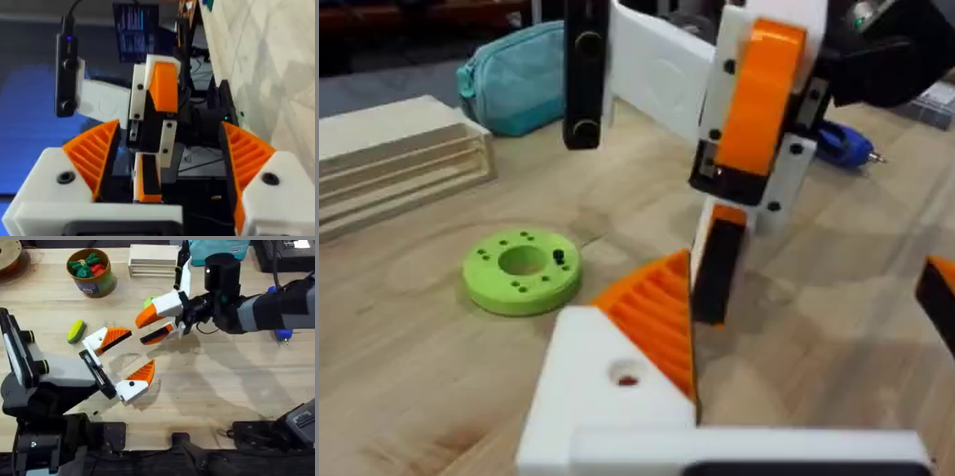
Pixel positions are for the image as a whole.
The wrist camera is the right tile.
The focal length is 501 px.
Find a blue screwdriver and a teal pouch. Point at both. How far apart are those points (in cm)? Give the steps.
Blue screwdriver: pixel (848, 145), depth ~ 60.3 cm
Teal pouch: pixel (516, 76), depth ~ 57.8 cm
Difference across the image ~ 39.7 cm
Depth difference = 60.3 - 57.8 = 2.5 cm
Distance = sqrt(difference across the image**2 + depth difference**2) = sqrt(39.7**2 + 2.5**2) = 39.8 cm
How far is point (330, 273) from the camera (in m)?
0.39
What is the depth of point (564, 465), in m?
0.11
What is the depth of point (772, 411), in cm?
33.5
